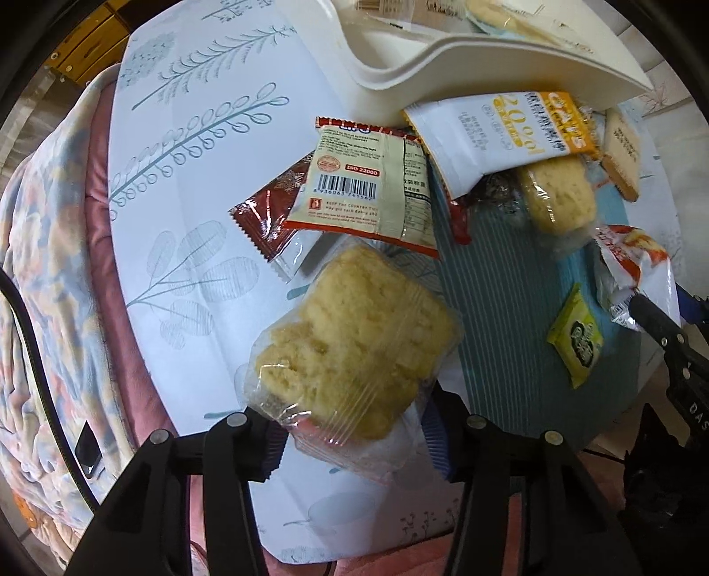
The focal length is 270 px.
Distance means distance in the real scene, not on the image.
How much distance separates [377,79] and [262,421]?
0.134 metres

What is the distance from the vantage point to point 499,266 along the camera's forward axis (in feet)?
0.504

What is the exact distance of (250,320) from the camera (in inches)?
5.96

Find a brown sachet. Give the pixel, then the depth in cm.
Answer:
(270,212), 13.2 cm

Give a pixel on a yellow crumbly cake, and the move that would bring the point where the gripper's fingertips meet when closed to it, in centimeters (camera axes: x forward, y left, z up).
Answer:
[354,346], offset (-4.7, -0.1, 2.1)

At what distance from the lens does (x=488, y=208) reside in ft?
0.495

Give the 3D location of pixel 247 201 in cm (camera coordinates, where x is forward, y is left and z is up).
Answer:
(13.2, 5.7, 5.3)

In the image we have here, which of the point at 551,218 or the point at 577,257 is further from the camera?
the point at 577,257

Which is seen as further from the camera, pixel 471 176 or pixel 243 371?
pixel 243 371

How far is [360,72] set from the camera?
8.2 centimetres

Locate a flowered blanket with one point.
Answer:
[44,265]

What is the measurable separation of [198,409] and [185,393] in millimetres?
14

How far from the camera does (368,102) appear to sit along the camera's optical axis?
107mm

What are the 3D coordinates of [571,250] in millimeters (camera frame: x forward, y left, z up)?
(131, -140, 32)

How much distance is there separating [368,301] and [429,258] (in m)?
0.078

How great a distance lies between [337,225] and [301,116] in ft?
0.294

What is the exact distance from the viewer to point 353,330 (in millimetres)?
85

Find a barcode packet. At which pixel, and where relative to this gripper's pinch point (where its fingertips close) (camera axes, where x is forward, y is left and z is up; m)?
(367, 190), offset (-0.007, -0.007, 0.088)

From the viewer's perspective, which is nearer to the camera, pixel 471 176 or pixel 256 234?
pixel 471 176

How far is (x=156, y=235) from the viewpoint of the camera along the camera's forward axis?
145 mm

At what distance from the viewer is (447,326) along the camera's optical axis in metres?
0.090
